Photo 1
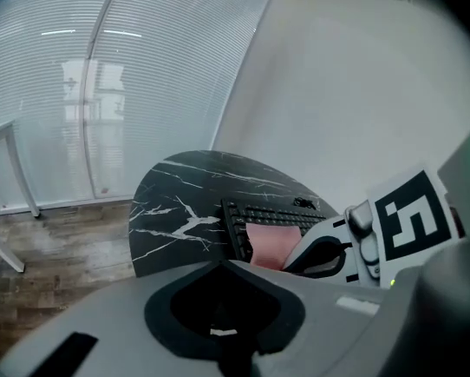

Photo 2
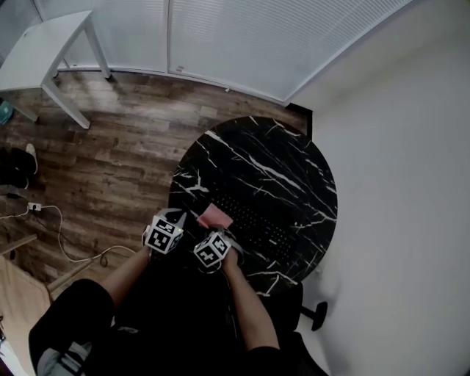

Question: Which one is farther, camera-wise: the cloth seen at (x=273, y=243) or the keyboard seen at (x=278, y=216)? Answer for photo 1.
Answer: the keyboard

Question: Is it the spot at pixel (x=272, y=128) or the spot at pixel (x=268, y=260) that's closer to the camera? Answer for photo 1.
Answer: the spot at pixel (x=268, y=260)

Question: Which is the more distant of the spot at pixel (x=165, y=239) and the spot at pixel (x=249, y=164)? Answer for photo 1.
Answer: the spot at pixel (x=249, y=164)

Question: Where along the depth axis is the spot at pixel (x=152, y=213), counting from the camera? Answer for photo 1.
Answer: 7.0 inches

